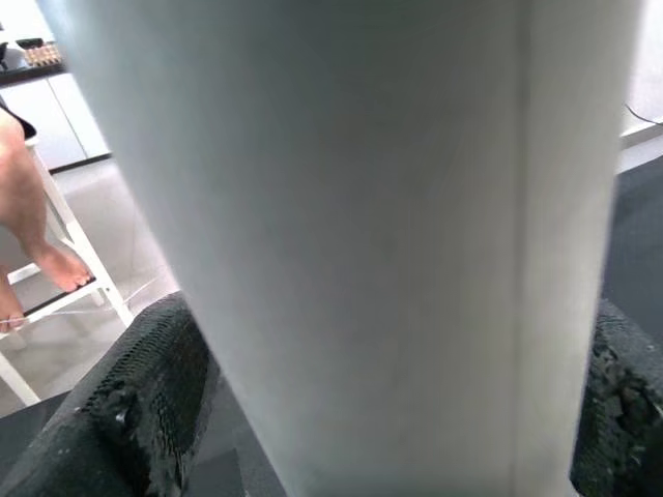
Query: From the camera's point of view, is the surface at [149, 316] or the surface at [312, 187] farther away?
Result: the surface at [149, 316]
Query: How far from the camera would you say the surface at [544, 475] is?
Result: 6.8 cm
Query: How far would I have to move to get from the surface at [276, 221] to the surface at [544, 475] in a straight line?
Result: 6.1 cm
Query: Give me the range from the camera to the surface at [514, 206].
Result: 5.0 cm
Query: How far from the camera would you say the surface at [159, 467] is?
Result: 6.4 cm
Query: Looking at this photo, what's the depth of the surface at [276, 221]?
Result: 5.2 cm
